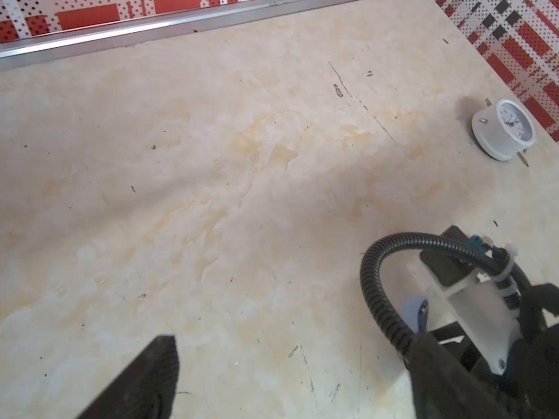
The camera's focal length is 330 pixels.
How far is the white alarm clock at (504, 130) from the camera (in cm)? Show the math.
Physical size: about 7.7 cm
Edges: (489, 106), (518, 151)
Size in the image = sqrt((518 - 489)^2 + (151 - 106)^2) = 54 px
Depth = focal length * physical size / size in the image = 330 * 7.7 / 54 = 47.1 cm
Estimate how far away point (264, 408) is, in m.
0.278
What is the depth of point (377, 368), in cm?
32.4
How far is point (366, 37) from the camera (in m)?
0.557
